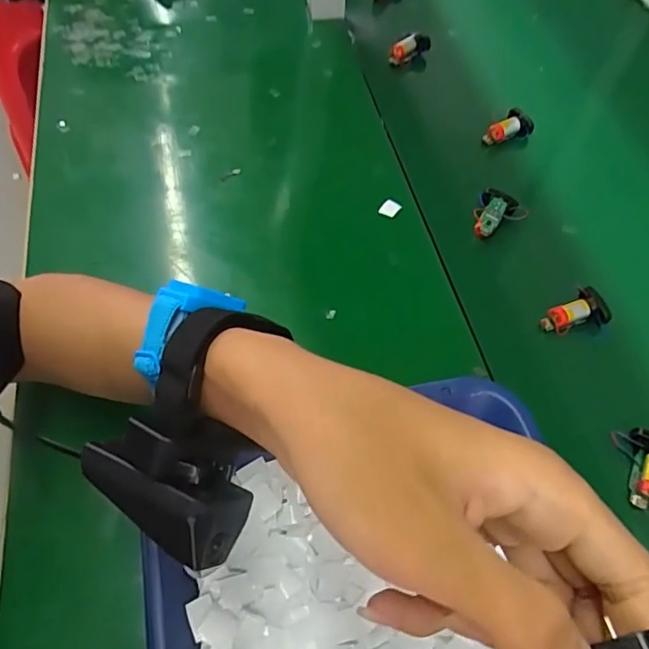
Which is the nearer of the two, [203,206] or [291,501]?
[291,501]

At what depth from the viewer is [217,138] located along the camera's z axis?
0.555m

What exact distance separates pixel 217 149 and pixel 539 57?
449 mm

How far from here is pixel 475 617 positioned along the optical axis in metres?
0.136

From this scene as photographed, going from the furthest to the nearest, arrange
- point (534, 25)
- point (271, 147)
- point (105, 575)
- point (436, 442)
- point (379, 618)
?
point (534, 25)
point (271, 147)
point (105, 575)
point (379, 618)
point (436, 442)

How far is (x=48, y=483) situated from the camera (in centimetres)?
33.6

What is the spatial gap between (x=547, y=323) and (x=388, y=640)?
27.3 cm

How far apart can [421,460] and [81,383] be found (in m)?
0.233

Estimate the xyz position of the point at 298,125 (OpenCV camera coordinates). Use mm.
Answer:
(-27, -204, 561)

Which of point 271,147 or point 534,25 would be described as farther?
point 534,25

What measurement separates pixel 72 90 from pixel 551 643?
62.7 centimetres

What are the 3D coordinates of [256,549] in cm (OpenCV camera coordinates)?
(-4.1, 13.5, 32.7)

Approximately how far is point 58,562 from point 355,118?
486 mm

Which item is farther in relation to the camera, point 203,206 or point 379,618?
point 203,206

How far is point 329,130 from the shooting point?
0.565 metres

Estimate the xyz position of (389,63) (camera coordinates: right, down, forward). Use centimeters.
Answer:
(7.6, -30.5, 63.9)

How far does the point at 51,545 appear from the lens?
12.88 inches

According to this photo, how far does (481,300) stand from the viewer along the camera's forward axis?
0.526 meters

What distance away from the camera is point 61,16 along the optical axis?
0.634m

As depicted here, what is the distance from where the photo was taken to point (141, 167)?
0.509m

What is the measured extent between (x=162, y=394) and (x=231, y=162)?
0.359 meters

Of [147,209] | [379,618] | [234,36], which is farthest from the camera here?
[234,36]

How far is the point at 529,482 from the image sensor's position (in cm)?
15.2
